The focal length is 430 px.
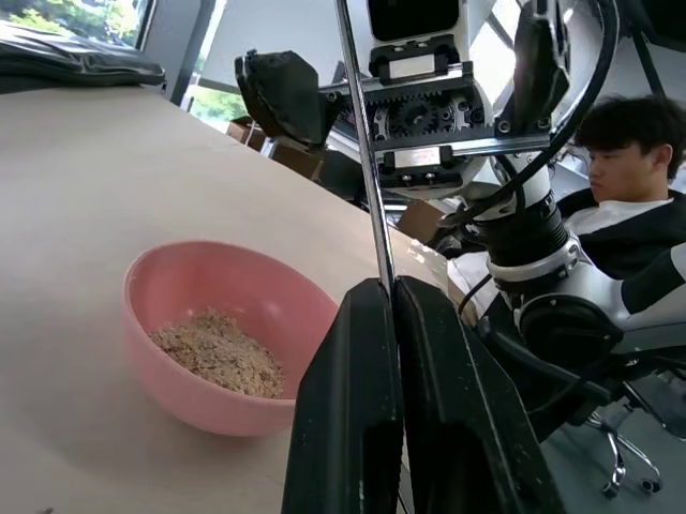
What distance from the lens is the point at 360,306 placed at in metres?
0.079

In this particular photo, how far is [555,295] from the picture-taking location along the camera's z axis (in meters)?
0.301

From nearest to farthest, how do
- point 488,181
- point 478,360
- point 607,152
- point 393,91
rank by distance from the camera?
1. point 478,360
2. point 393,91
3. point 488,181
4. point 607,152

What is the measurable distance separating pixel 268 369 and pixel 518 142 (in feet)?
0.614

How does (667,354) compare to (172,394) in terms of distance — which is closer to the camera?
(172,394)

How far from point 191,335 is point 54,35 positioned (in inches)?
23.89

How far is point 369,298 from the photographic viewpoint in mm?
82

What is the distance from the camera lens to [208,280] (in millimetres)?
290

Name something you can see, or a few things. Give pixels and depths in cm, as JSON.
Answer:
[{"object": "seated person", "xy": [632, 182], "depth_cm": 95.3}]

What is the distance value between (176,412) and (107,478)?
3.7cm

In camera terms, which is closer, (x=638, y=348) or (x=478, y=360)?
(x=478, y=360)

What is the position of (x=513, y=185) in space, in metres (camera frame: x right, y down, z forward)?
(0.083, -0.035, 0.209)

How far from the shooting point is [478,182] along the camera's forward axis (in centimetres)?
24.3

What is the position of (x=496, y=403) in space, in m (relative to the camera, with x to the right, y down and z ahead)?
(0.022, 0.021, 0.060)

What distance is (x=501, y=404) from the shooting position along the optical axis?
2.37 inches

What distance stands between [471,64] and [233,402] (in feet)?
0.562

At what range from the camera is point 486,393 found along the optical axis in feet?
0.199

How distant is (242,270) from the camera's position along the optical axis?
30.4 centimetres
